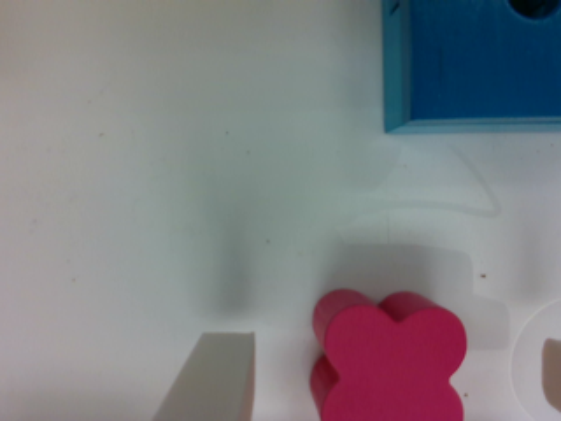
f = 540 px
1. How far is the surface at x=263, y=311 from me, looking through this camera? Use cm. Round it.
17 cm
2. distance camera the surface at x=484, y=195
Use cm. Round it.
17 cm
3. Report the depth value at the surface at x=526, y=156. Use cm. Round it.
18 cm
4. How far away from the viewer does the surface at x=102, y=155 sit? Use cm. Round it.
17 cm
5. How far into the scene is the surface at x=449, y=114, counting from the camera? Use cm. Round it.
14 cm
